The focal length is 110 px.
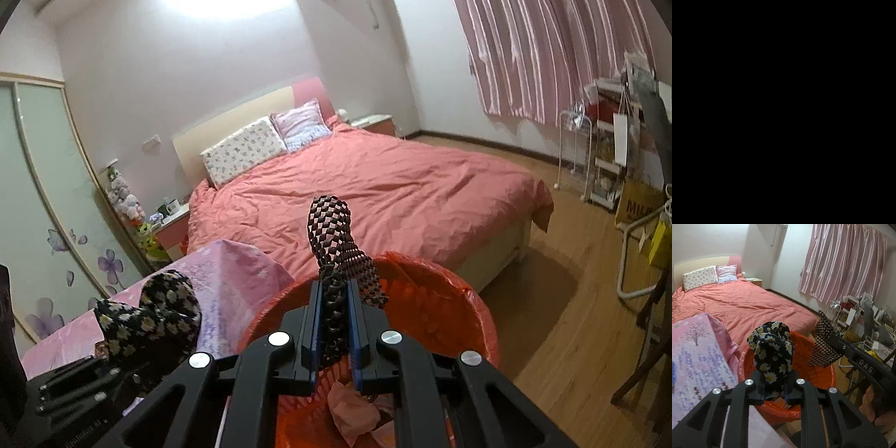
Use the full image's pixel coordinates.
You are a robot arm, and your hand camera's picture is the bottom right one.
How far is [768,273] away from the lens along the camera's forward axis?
259.3 centimetres

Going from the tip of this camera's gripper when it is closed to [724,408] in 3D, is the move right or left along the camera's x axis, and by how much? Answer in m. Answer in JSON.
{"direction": "left", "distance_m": 0.029}

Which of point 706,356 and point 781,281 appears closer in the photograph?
point 706,356

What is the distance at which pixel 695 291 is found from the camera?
3.585 feet

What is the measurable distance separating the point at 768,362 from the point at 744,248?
2648 mm

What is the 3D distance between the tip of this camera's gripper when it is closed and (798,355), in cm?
27.8

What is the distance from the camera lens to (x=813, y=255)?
1.772 meters

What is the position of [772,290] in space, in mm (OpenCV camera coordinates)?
(-331, -1384, 2964)

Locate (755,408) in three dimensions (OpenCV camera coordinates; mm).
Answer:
(-52, 138, 162)

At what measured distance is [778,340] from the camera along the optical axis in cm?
8.9

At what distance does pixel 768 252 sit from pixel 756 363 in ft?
9.970

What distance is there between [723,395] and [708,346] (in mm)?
233

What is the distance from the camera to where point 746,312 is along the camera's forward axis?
35.22 inches

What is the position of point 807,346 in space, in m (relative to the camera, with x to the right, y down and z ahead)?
(0.083, 0.035, 0.361)

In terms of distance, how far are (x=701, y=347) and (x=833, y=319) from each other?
86.34 inches

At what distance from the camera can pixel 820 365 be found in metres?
0.184

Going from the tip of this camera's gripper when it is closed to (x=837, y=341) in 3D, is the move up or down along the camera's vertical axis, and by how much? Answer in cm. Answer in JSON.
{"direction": "up", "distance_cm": 2.7}

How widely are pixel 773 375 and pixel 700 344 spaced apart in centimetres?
26.2

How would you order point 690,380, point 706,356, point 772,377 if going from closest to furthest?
point 772,377
point 690,380
point 706,356

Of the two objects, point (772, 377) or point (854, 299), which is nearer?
point (772, 377)

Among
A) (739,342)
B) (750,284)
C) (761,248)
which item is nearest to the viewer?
(739,342)

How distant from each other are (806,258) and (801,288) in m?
0.753

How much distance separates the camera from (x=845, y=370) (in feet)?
4.025

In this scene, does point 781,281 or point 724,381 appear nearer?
point 724,381

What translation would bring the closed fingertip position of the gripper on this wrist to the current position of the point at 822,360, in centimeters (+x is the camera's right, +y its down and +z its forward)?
(8.3, 0.9, 5.2)

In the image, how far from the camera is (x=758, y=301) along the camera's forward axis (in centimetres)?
112.4

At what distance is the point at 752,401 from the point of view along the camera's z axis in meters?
0.062
